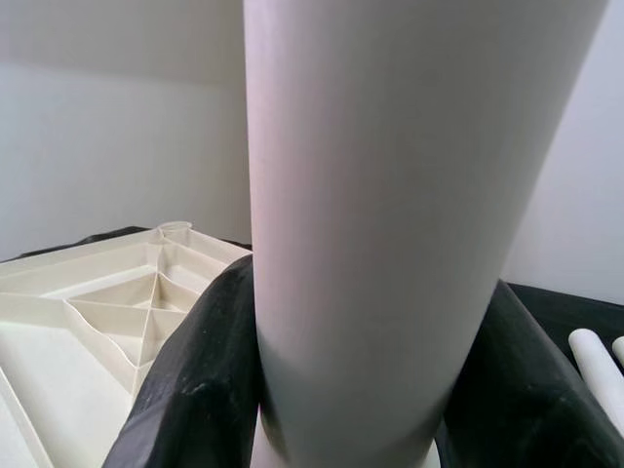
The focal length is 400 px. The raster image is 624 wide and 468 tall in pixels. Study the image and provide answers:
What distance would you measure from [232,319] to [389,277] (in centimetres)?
2.7

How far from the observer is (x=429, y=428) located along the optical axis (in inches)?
2.58

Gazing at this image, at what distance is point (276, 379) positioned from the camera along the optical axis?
63mm

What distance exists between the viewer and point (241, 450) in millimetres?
59

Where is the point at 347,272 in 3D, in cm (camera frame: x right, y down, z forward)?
(0.5, 0.6, 5.2)

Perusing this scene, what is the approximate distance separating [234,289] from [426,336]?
3.3 centimetres

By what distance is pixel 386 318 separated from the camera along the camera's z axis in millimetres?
53

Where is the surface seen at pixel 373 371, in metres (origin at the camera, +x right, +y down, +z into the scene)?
(0.009, 0.020, 0.056)

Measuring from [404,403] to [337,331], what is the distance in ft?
0.055

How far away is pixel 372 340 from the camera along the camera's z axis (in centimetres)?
5.4

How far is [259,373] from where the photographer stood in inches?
2.63

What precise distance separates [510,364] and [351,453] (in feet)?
0.095

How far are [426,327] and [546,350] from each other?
0.064 ft

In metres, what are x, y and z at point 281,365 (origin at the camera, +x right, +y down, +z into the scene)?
(-0.005, 0.021, 0.061)

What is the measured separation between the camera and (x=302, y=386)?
0.197ft

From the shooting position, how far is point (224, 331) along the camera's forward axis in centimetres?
6.1

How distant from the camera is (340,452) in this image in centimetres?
6.4

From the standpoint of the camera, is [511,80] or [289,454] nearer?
[511,80]
